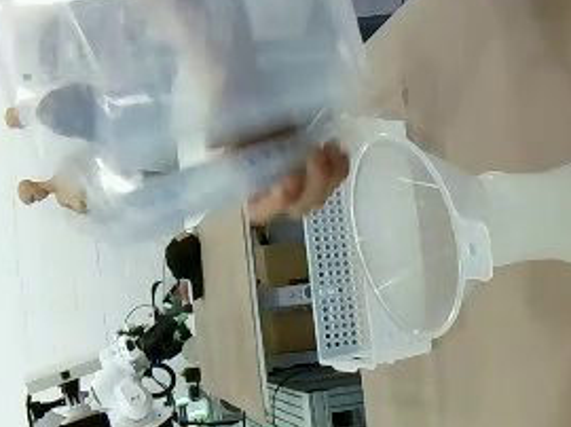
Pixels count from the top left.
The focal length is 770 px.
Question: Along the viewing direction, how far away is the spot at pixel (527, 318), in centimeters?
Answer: 63.8 centimeters

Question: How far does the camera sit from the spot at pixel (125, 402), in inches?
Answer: 83.2 inches

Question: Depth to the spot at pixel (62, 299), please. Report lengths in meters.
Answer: 4.497 meters

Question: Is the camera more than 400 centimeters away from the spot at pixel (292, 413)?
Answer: no

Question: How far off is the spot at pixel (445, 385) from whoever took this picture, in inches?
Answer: 31.9 inches

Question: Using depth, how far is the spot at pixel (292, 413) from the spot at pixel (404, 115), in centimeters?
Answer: 134.5 centimeters

